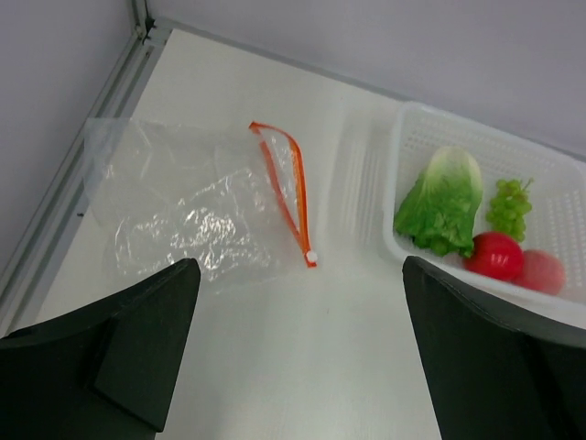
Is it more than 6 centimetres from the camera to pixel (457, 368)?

yep

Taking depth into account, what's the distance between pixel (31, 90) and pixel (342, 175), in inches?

Close to 17.1 inches.

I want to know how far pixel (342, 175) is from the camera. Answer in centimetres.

Close to 58.9 centimetres.

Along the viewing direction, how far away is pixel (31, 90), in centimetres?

That's 42.6 centimetres.

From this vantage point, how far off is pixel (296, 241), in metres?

Pixel (296, 241) sits about 0.525 metres away.

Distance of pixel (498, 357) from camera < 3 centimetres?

nope

